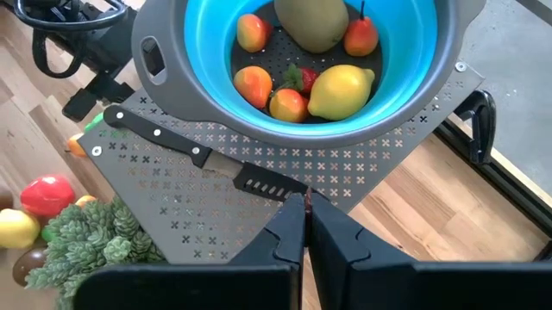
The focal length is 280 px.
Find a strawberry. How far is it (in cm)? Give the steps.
Position in the image: (299, 77)
Edges: (296, 89), (302, 68)
Size in pixels = √((302 - 296)² + (89 - 68)²) = 22 px
True size ≈ 1.9 cm
Depth = focal length · true size / size in pixels = 280 · 1.9 / 22 = 24.2 cm
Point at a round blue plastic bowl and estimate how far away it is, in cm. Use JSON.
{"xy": [403, 17], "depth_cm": 22.0}
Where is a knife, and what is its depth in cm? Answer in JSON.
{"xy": [265, 183], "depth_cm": 23.6}
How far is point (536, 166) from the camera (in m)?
1.199
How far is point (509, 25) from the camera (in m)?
1.354
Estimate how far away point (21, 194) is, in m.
0.359
